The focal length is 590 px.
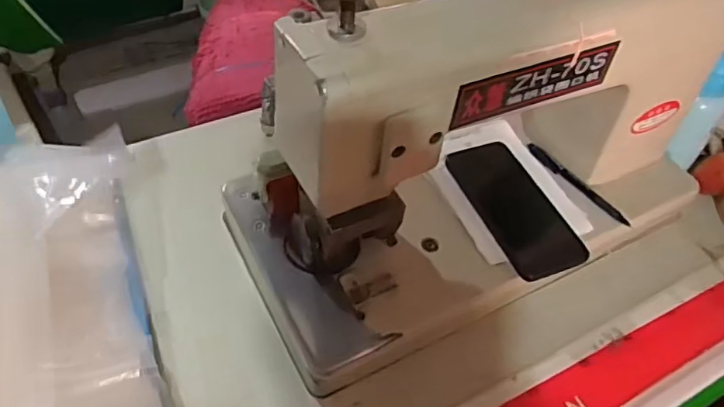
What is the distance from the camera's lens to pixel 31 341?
0.450 meters

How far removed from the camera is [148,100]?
1.720m

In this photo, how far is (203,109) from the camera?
1.030 metres

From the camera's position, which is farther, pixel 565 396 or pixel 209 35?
pixel 209 35

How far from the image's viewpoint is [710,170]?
0.739 meters

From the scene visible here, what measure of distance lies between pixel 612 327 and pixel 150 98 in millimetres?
1500

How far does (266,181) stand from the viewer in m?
0.553

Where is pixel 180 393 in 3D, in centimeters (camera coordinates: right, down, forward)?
(-16.1, 16.6, 52.7)

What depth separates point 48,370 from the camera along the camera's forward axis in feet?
1.464

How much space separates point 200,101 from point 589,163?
686mm

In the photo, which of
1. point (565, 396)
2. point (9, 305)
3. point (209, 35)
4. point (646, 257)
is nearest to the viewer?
point (9, 305)

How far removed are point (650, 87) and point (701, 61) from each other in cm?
6.3

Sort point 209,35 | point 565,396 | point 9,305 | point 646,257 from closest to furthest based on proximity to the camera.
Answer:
point 9,305 → point 565,396 → point 646,257 → point 209,35

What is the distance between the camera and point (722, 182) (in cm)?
72.3

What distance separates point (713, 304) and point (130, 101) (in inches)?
61.52

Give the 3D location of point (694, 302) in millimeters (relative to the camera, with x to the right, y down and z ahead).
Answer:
(339, 99, 626)

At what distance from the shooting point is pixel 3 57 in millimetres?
1620

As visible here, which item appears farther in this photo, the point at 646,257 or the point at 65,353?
the point at 646,257

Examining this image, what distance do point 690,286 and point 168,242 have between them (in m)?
0.556

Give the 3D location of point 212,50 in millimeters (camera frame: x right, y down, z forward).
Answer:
(-301, -307, 1136)

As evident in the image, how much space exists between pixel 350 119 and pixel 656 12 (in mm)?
324

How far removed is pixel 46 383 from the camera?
440 millimetres

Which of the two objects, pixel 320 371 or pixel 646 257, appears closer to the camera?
pixel 320 371
